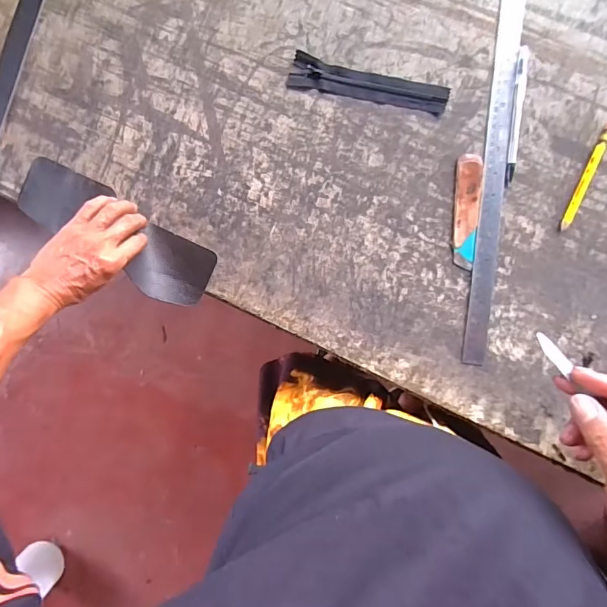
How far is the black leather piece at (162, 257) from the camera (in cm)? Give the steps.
Opposite edges: (25, 178), (205, 290)
Real span ≈ 27.4 cm
Span in pixels = √((205 - 25)² + (290 - 178)²) = 212 px
Focal length ≈ 430 px
Distance from the camera = focal length · real span / span in pixels = 430 · 27.4 / 212 = 55.6 cm
